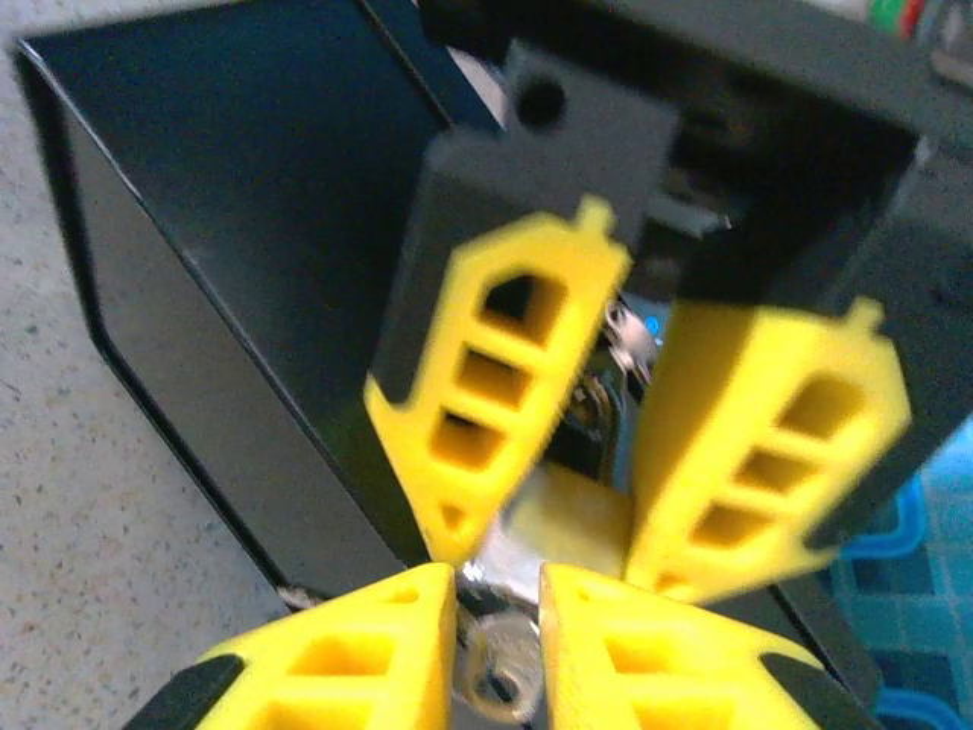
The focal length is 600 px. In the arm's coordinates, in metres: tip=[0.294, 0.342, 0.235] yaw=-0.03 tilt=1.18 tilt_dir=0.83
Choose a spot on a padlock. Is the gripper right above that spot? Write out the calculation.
Padlock: at (575, 525)
Going straight down, the gripper lands at: (467, 591)
Error right in the image ≈ 0.008 m
Error up in the image ≈ 0.010 m
Image right, in the arm's axes = (cos(yaw), sin(yaw)) = (cos(-0.03), sin(-0.03)) = (1.000, -0.030)
Image up, in the arm's axes = (-sin(yaw), cos(yaw)) = (0.030, 1.000)
Move = error right × image right + error up × image up = 0.008 × (1.000, -0.030) + 0.010 × (0.030, 1.000) = (0.008, 0.010) m
Goal = tip + move = (0.294, 0.342) + (0.008, 0.010) = (0.302, 0.352) m
Length of the move = √(0.008² + 0.010²) = 0.013 m
Lined up (within 0.02 m)? 0.013 < 0.02, so yes
